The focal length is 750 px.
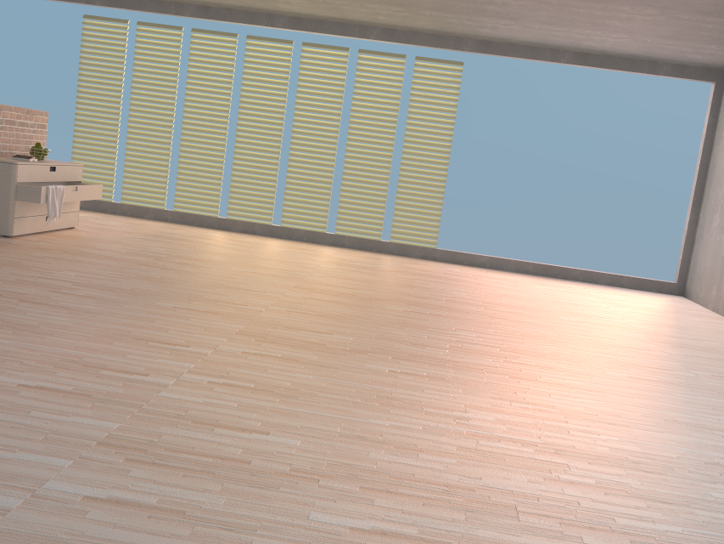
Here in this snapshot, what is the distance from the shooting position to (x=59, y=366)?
305 centimetres

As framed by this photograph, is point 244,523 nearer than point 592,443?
Yes

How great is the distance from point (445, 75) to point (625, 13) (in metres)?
2.49

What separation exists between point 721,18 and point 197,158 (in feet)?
18.2

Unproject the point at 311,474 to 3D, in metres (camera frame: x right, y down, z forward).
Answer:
(-0.16, 0.63, 2.34)

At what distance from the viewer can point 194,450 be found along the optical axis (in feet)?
7.91

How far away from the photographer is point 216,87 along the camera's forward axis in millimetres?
8560

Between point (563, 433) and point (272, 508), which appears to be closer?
point (272, 508)

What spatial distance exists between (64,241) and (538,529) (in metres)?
5.18

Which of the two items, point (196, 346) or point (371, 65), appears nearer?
point (196, 346)

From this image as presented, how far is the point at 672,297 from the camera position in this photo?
810 cm

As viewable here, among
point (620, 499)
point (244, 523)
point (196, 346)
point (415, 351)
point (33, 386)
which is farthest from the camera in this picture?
point (415, 351)

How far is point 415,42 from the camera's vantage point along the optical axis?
826 centimetres

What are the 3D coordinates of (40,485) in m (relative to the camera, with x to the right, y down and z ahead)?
(-0.87, 0.58, 2.04)

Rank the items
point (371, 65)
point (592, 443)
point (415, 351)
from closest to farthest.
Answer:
point (592, 443) < point (415, 351) < point (371, 65)

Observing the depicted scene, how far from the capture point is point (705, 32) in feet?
21.1

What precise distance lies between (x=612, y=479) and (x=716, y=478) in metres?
0.46

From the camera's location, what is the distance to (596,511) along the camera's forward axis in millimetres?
2354

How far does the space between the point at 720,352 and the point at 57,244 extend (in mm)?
5122

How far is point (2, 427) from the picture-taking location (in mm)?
2383

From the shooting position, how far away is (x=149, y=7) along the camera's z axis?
27.9 ft

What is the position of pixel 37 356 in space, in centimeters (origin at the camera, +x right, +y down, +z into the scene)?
(-135, 35, 315)

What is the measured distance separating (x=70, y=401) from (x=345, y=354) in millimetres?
1519
